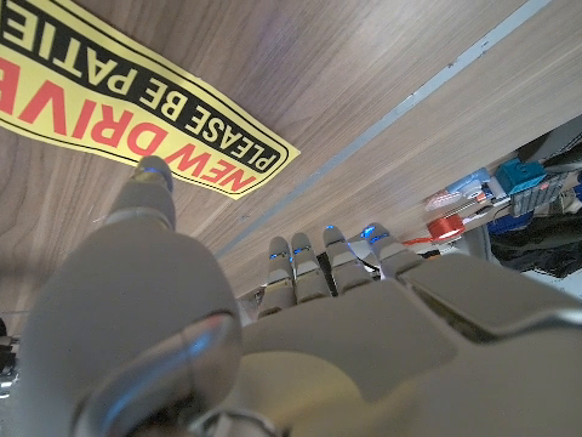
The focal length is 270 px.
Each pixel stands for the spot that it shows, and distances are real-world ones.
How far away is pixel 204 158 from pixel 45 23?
0.433 ft

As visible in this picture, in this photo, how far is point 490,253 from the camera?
1389 mm

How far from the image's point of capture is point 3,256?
0.929 ft

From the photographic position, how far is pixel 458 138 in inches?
14.69

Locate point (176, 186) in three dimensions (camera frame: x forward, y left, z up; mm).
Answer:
(278, 124, 32)

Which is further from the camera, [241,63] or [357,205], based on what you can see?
[357,205]

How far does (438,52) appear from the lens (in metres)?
0.243

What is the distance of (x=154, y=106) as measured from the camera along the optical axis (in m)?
0.191

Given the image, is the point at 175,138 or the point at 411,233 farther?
the point at 411,233

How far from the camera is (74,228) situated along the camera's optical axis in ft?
0.925

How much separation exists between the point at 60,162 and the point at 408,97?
316 mm

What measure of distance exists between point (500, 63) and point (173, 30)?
11.20 inches

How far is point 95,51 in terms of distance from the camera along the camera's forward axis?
0.149 metres

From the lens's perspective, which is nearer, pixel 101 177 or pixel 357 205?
pixel 101 177

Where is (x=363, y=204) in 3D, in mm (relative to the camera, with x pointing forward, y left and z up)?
(460, -114, 20)

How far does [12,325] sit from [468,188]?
0.976m

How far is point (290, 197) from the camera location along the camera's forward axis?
37.1 cm

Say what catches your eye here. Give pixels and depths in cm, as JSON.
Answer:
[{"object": "sticker", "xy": [87, 111], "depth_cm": 17.4}]
